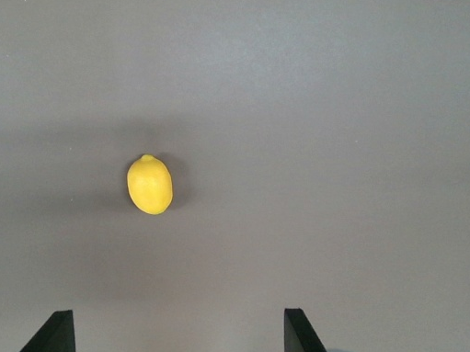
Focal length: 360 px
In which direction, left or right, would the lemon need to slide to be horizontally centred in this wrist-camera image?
Right
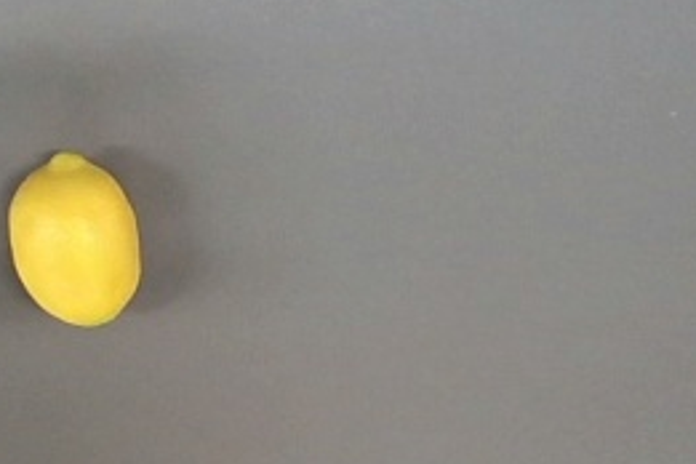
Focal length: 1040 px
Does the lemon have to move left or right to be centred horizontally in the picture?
Right
